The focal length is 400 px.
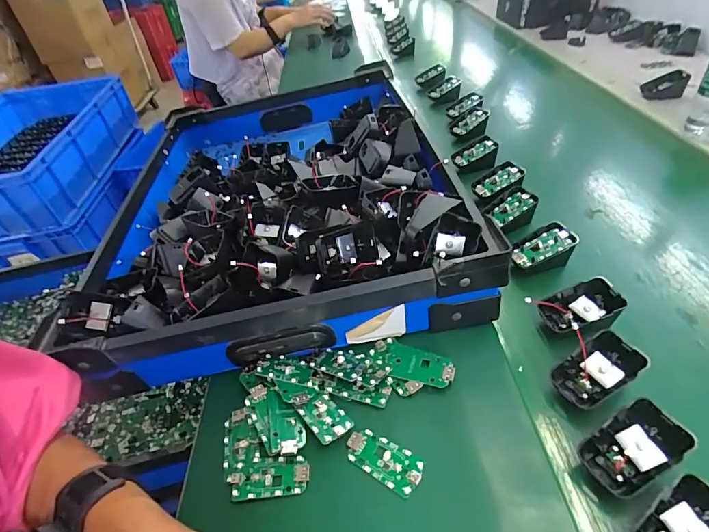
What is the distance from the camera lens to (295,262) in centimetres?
42.6

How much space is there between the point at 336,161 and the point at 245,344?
35.2 cm

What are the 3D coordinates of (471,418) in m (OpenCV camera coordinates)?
(0.097, 0.127, 0.335)

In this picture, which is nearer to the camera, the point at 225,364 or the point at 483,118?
the point at 225,364

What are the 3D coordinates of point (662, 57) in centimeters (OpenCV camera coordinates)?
(72.7, -49.2, 94.8)

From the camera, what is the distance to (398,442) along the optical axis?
33.3cm

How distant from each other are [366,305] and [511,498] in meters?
0.183

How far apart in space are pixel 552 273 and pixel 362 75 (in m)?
0.558

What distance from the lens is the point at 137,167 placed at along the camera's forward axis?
4.196ft

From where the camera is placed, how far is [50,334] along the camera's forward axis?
1.272 feet

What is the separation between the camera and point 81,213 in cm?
113.6

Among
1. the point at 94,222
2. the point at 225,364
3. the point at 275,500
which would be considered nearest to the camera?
the point at 275,500

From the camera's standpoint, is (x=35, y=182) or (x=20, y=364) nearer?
(x=20, y=364)

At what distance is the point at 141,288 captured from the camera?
17.94 inches

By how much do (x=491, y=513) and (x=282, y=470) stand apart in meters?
0.163

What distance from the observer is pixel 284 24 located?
145.1 cm

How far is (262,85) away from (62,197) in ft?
2.736

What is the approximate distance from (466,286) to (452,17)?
6.432 feet

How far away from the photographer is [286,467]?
0.331m

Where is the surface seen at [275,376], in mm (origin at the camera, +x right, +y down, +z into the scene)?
(-73, 102, 373)

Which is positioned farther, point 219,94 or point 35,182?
point 219,94

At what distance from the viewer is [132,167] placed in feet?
4.185

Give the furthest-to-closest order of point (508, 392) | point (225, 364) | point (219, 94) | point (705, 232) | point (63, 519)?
point (219, 94), point (705, 232), point (225, 364), point (508, 392), point (63, 519)
